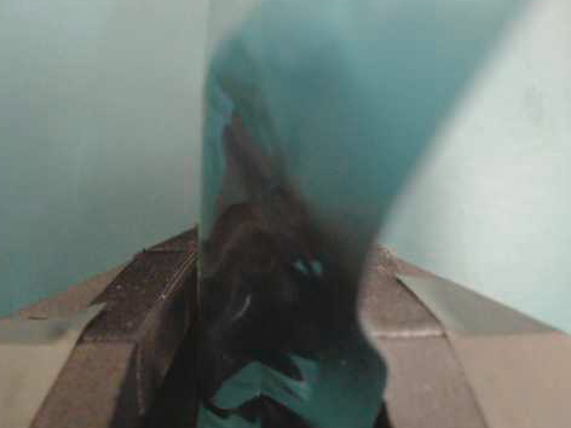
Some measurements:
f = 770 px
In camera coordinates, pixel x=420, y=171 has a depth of 6.9 inches.
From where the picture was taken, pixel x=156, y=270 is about 4.5 inches away.
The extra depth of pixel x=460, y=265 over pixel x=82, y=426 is 3.7 inches.
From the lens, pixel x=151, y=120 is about 7.0 inches away.
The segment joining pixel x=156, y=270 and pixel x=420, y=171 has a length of 3.2 inches.
